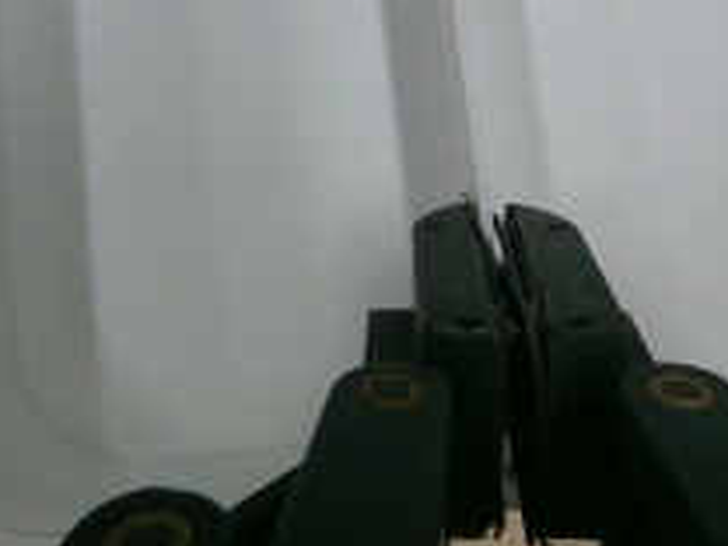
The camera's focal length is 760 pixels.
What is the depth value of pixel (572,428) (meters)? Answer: The depth is 0.084 meters.
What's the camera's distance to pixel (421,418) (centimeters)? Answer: Around 7.4 centimeters.
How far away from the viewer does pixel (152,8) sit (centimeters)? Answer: 21.8 centimeters or so.
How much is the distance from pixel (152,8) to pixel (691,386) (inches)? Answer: Close to 7.5 inches.
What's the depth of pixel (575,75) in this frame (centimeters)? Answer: Roughly 20.4 centimeters from the viewpoint.
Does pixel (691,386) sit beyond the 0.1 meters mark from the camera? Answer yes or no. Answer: No.
